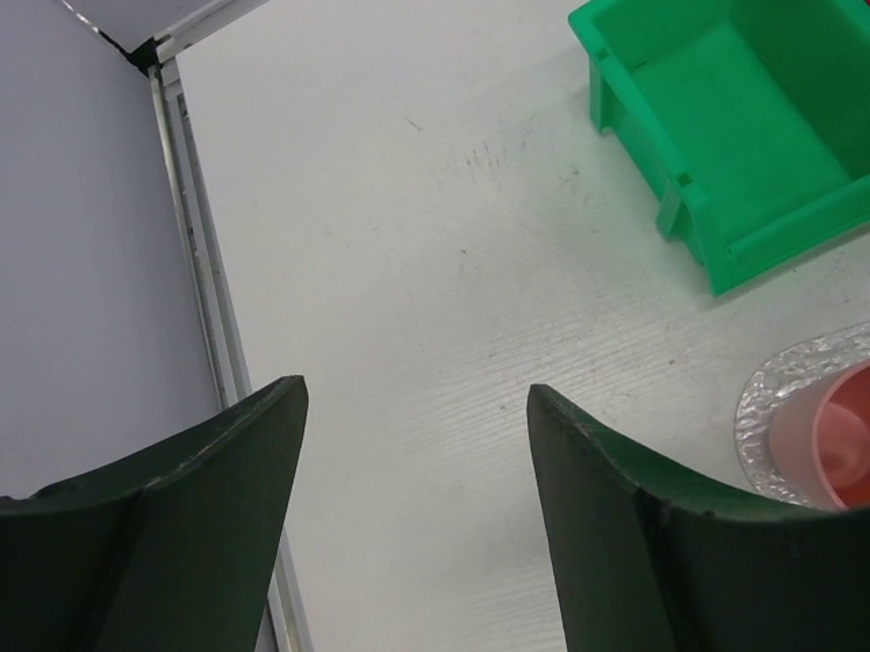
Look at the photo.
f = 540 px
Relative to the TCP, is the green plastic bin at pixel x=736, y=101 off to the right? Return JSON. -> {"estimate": true}
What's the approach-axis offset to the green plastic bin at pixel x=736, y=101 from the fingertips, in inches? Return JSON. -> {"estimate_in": 10.2}
